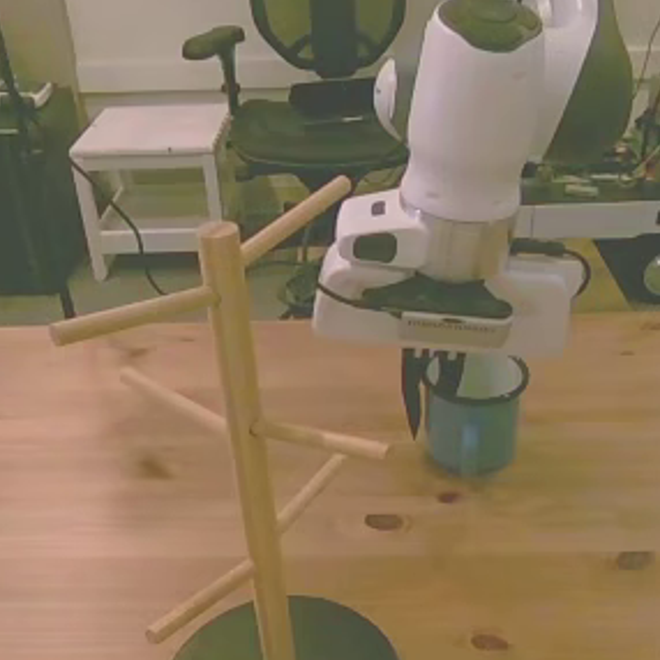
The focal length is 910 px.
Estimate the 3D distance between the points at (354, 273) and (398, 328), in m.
0.061
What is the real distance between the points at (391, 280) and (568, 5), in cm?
25.4
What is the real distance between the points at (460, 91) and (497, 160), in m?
0.052
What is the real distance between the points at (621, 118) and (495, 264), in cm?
14.7
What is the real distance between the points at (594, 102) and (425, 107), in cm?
14.1
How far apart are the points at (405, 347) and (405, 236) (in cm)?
11.3
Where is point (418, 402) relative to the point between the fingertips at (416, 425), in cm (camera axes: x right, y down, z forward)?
0.0, -2.1, -2.8
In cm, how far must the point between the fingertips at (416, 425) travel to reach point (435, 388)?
5.1
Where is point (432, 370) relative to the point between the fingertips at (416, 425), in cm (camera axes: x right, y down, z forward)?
0.9, -4.7, -4.8
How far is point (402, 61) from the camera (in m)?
0.648
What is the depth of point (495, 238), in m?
0.639
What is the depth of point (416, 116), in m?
0.609
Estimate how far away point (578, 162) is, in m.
0.695
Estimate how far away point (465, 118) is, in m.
0.583
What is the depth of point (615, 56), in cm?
65.6
